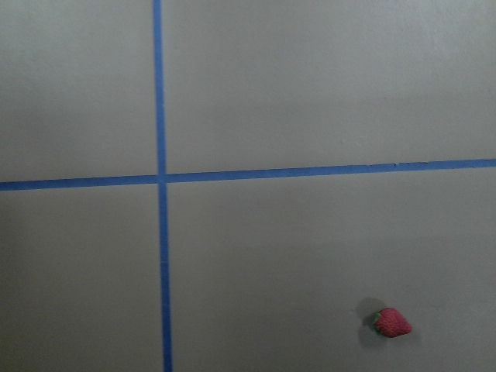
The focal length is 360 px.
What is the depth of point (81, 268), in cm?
40.1
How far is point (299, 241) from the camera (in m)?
0.407
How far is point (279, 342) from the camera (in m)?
0.401
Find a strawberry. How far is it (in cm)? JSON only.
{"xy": [391, 325], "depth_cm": 37.4}
